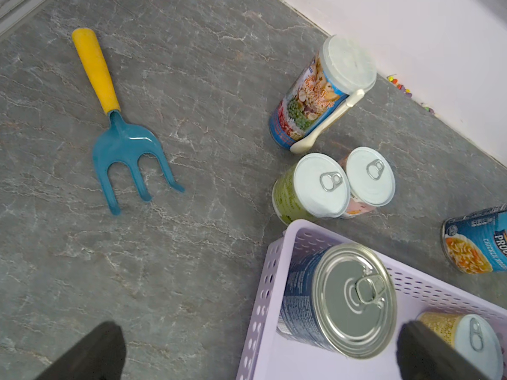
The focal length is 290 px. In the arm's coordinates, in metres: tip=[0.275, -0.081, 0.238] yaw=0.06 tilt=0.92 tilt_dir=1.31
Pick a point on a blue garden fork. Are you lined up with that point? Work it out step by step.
Blue garden fork: pixel (128, 140)
Going straight down, the gripper lands at: (168, 312)
Error right in the picture ≈ -0.061 m
Error up in the picture ≈ 0.165 m
Picture right, in the arm's axes = (cos(yaw), sin(yaw)) = (cos(0.06), sin(0.06)) = (0.998, 0.060)
Picture up, in the arm's axes = (-sin(yaw), cos(yaw)) = (-0.060, 0.998)
Move = error right * picture right + error up * picture up = -0.061 * (0.998, 0.060) + 0.165 * (-0.060, 0.998) = (-0.071, 0.161) m
New position = tip + move = (0.275, -0.081) + (-0.071, 0.161) = (0.204, 0.080) m
Distance to move = sqrt((-0.071)^2 + 0.161^2) = 0.176 m
Lined up (within 0.02 m)? 0.176 >= 0.02, so no
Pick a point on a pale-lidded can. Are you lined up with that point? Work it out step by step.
Pale-lidded can: pixel (310, 191)
Going straight down, the gripper lands at: (168, 312)
Error right in the picture ≈ 0.135 m
Error up in the picture ≈ 0.115 m
Picture right, in the arm's axes = (cos(yaw), sin(yaw)) = (cos(0.06), sin(0.06)) = (0.998, 0.060)
Picture up, in the arm's axes = (-sin(yaw), cos(yaw)) = (-0.060, 0.998)
Move = error right * picture right + error up * picture up = 0.135 * (0.998, 0.060) + 0.115 * (-0.060, 0.998) = (0.128, 0.123) m
New position = tip + move = (0.275, -0.081) + (0.128, 0.123) = (0.403, 0.042) m
Distance to move = sqrt(0.128^2 + 0.123^2) = 0.178 m
Lined up (within 0.02 m)? 0.178 >= 0.02, so no
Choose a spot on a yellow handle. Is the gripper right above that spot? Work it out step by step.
Yellow handle: pixel (87, 47)
Going straight down, the gripper lands at: (168, 312)
Error right in the picture ≈ -0.119 m
Error up in the picture ≈ 0.261 m
Picture right, in the arm's axes = (cos(yaw), sin(yaw)) = (cos(0.06), sin(0.06)) = (0.998, 0.060)
Picture up, in the arm's axes = (-sin(yaw), cos(yaw)) = (-0.060, 0.998)
Move = error right * picture right + error up * picture up = -0.119 * (0.998, 0.060) + 0.261 * (-0.060, 0.998) = (-0.134, 0.253) m
New position = tip + move = (0.275, -0.081) + (-0.134, 0.253) = (0.141, 0.172) m
Distance to move = sqrt((-0.134)^2 + 0.253^2) = 0.286 m
Lined up (within 0.02 m)? 0.286 >= 0.02, so no
